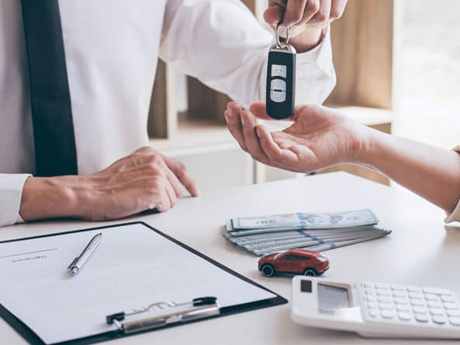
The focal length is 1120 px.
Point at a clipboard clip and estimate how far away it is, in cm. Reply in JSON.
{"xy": [163, 315], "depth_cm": 97.5}
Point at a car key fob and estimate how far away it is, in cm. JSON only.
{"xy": [281, 80], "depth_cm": 123.4}
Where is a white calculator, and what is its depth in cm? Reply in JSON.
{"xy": [379, 308], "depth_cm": 98.2}
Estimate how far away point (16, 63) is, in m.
1.387
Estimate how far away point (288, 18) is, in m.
1.243
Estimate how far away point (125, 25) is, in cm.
149.6
